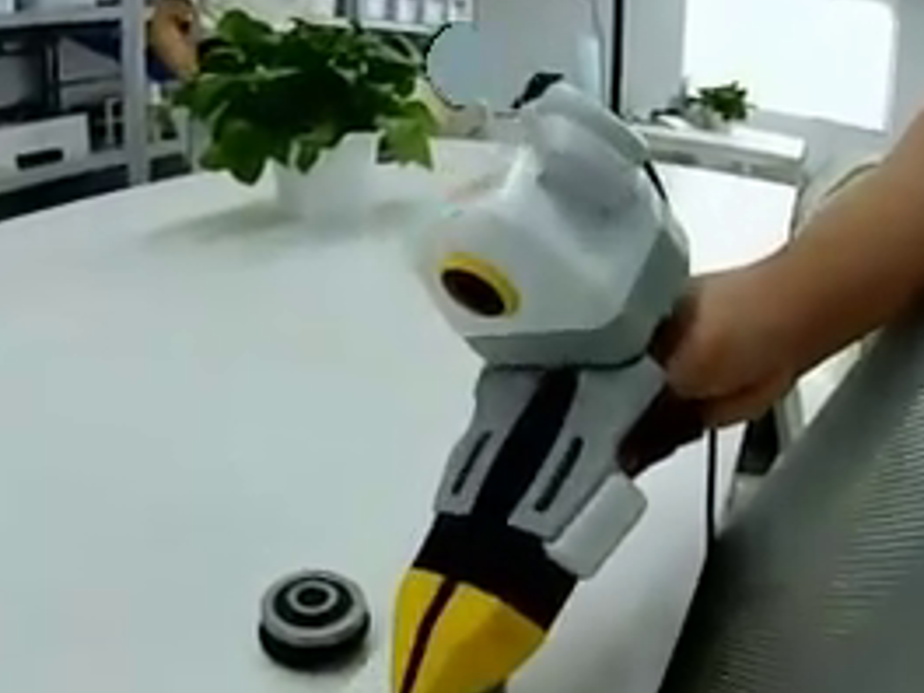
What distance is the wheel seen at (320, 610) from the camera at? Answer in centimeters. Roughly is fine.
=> 28cm
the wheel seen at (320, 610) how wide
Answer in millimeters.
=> 42mm
